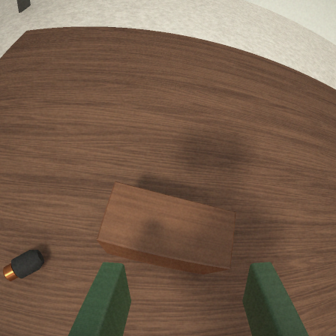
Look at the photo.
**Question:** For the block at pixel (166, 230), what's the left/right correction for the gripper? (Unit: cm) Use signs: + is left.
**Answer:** 1.2

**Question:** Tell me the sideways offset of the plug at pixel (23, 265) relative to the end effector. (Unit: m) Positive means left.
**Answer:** 0.135

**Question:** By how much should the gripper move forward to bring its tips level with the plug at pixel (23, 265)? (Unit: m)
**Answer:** 0.049

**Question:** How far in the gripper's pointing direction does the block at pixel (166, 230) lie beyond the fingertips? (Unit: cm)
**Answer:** 5.9

